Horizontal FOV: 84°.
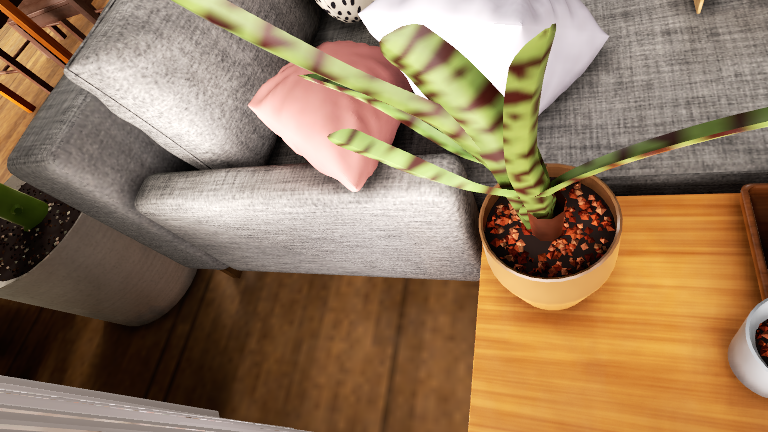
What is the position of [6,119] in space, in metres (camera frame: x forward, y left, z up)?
(2.587, 2.277, 0.582)

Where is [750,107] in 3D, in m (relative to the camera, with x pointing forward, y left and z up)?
(0.653, -0.558, 0.165)

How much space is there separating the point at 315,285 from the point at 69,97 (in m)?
0.732

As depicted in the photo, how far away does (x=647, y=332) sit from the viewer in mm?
546

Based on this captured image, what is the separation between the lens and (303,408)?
1.091m

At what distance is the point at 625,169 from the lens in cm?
68.2

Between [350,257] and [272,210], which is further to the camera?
[350,257]

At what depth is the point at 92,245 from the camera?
3.627 ft

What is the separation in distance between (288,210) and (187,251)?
0.467 meters

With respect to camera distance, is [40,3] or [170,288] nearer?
[170,288]

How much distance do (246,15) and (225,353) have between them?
1124mm

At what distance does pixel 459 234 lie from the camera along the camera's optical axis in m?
0.732

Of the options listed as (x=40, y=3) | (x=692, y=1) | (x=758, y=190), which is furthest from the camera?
(x=40, y=3)

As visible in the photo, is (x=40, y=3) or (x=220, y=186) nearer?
(x=220, y=186)

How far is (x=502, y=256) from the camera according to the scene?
19.94 inches

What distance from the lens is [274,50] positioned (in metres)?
0.361

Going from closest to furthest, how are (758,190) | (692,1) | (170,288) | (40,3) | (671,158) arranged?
(758,190), (671,158), (692,1), (170,288), (40,3)

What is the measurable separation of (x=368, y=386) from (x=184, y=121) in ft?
2.403

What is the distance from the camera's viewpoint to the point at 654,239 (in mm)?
597

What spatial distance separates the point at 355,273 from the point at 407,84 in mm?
447

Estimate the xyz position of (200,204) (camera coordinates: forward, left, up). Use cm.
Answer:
(82.5, 35.3, 2.2)

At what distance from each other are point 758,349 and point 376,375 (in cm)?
79.0

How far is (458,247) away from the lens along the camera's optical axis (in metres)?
0.773
